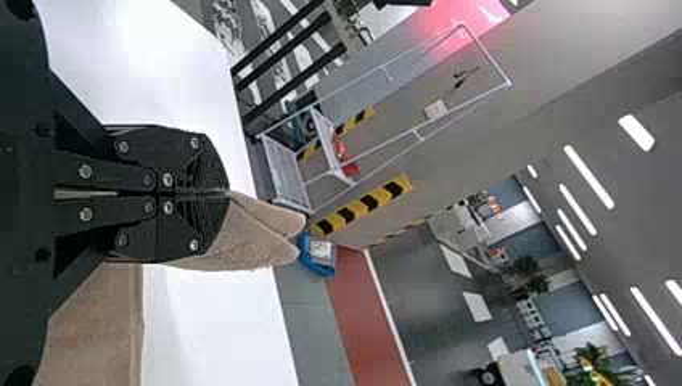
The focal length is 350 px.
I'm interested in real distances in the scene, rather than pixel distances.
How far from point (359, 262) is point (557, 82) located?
1960 mm

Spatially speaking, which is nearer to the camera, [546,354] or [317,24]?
[317,24]

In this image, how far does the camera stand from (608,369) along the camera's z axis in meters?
8.117

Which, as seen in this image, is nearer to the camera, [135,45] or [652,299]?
[135,45]

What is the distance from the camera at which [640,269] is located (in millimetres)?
5674

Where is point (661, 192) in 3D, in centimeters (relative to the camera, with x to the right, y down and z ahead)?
(329.8, 0.7, 361.7)

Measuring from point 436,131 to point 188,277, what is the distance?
1.908m

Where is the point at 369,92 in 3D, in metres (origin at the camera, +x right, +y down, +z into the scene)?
(0.171, -0.743, 2.619)

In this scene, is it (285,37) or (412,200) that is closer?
(412,200)

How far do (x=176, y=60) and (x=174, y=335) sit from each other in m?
0.526

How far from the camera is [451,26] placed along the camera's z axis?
95.01 inches

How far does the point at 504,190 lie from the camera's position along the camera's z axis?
13711mm

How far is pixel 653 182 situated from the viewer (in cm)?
365.6

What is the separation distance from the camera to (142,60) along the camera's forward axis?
600 mm

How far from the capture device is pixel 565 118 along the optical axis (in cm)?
217.6

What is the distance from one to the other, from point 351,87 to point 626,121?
2848 mm

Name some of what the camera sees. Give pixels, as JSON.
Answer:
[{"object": "towel", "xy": [250, 237]}]

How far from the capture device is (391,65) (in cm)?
255.2
